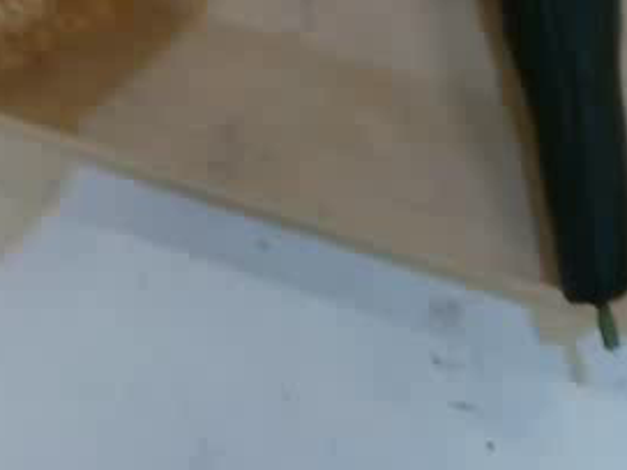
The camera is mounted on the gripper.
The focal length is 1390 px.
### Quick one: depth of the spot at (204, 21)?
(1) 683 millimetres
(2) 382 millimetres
2

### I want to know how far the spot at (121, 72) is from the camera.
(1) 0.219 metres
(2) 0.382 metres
2

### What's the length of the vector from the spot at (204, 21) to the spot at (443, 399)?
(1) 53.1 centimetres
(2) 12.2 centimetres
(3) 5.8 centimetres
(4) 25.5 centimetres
2

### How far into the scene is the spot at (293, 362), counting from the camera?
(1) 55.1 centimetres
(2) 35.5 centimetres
2

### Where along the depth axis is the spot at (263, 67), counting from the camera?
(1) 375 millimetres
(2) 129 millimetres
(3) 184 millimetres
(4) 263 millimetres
1

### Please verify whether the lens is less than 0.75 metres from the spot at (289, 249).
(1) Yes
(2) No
1

